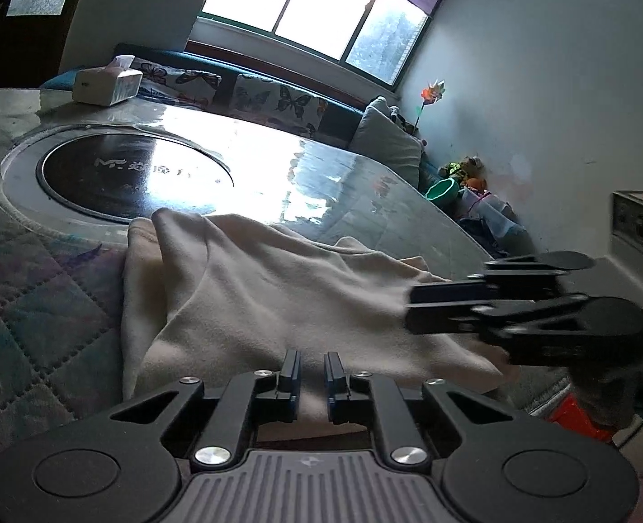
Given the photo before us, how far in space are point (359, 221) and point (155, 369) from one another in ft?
1.138

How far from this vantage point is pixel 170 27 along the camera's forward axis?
1.494 m

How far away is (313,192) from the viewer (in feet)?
1.482

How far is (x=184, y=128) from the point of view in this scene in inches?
18.61

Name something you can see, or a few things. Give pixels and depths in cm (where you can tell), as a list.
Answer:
- window (318,10)
- cream garment (273,285): 21.0 cm
- quilted table cover (16,312)
- round black hotplate (137,177): 29.6 cm

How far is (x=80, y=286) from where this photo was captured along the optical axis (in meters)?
0.160

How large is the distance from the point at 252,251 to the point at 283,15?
2.957 m

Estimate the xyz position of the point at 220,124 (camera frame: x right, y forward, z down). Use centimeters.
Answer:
(-18.6, 57.0, -25.7)

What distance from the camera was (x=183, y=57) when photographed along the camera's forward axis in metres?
1.547

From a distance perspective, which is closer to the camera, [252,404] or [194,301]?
[252,404]

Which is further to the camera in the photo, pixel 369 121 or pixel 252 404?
pixel 369 121

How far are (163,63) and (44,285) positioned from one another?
1924 millimetres

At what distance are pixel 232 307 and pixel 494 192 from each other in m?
2.444

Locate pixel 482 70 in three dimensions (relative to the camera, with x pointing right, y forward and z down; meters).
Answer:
(1.335, 2.208, -1.587)

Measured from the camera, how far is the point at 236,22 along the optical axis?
2171 millimetres

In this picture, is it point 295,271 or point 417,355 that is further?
point 295,271

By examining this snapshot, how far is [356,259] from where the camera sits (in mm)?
285

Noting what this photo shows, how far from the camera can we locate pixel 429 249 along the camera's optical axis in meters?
0.463
